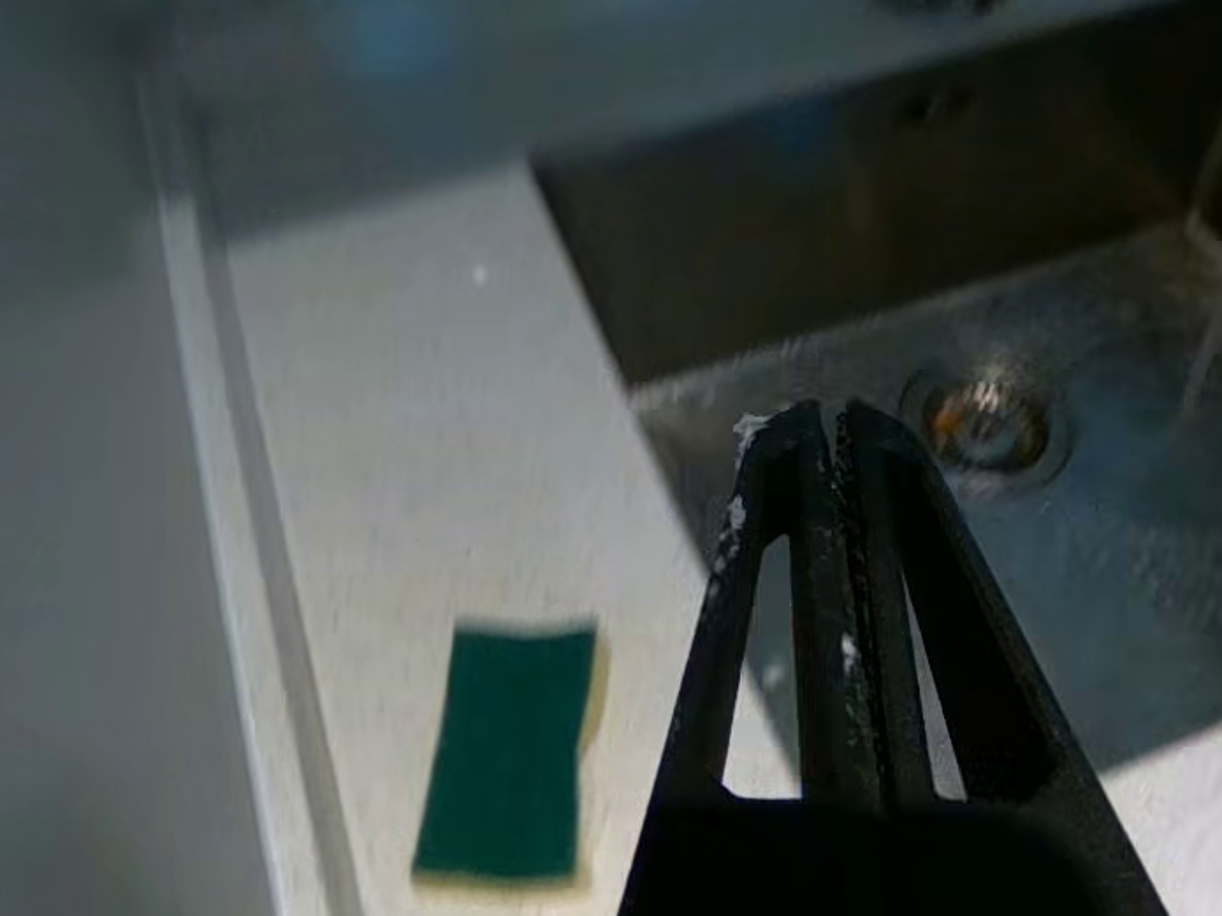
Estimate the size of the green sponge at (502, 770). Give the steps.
True span: about 10.3 cm
Edges: (493, 887), (515, 629)
Span in the image = sqrt((515 - 493)^2 + (887 - 629)^2) = 259 px
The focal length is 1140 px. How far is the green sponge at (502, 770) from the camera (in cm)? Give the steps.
Distance = focal length * true span / span in the image = 1140 * 10.3 / 259 = 45.3 cm
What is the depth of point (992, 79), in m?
0.68
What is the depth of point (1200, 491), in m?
0.72
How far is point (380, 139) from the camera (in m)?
0.64
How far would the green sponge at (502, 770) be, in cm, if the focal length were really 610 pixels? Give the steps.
Distance = focal length * true span / span in the image = 610 * 10.3 / 259 = 24.3 cm
